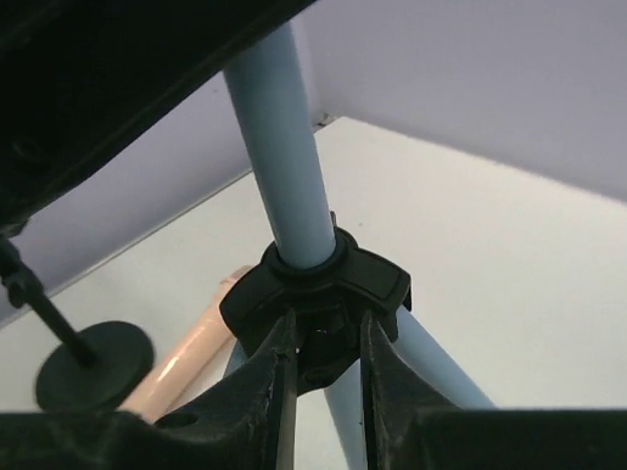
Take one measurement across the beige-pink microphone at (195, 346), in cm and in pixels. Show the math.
Physical size ≈ 3.3 cm
Edge pixels: (184, 337), (211, 360)
Apparent size = √((211 − 184)² + (360 − 337)²) = 35 px
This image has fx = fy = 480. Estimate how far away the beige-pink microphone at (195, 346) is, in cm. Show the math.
Depth = focal length × physical size / apparent size = 480 × 3.3 / 35 = 45.3 cm
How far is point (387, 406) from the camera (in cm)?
8.1
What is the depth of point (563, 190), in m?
0.59
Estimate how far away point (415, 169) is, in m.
0.66
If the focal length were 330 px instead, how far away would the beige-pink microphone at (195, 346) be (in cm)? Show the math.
Depth = focal length × physical size / apparent size = 330 × 3.3 / 35 = 31.1 cm
